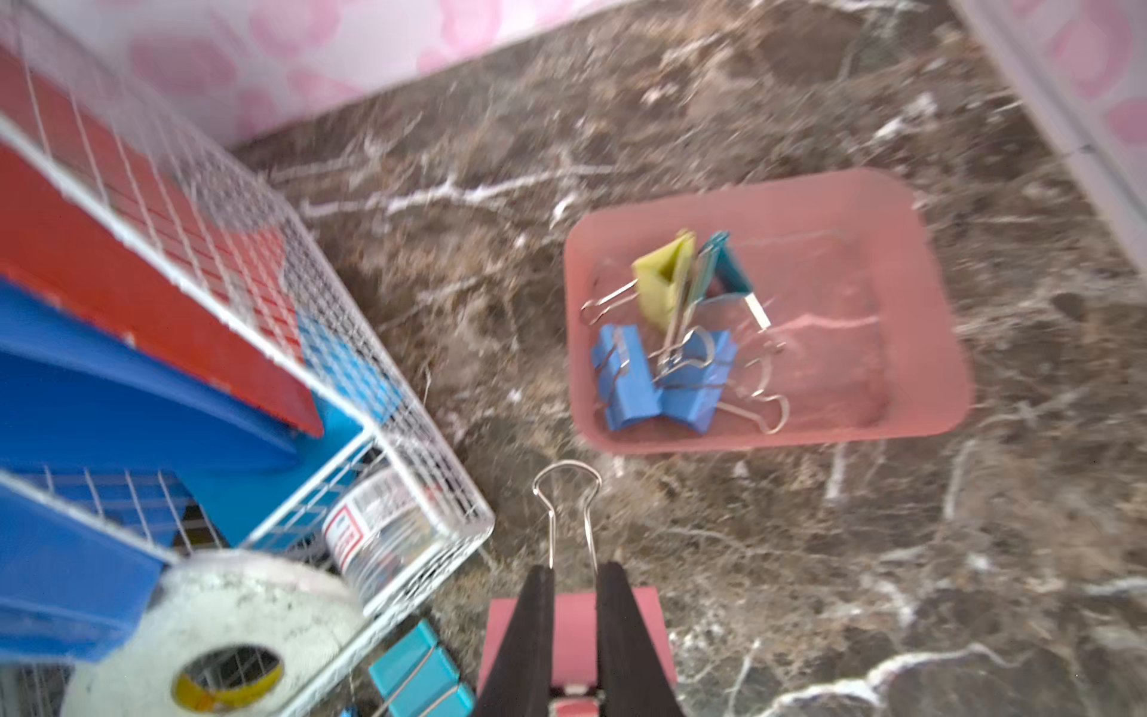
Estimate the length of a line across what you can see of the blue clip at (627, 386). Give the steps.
Real span ≈ 5.3 cm
Opposite edges: (609, 324), (638, 421)
Span in the image = √((638 - 609)² + (421 - 324)²) = 101 px
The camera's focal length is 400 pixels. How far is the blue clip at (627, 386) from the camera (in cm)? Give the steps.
Depth = focal length × real span / span in the image = 400 × 5.3 / 101 = 21.0 cm
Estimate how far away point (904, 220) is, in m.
0.242
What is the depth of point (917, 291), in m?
0.232
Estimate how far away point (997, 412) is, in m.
0.210
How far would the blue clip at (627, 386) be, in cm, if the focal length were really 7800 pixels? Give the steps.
Depth = focal length × real span / span in the image = 7800 × 5.3 / 101 = 409.3 cm
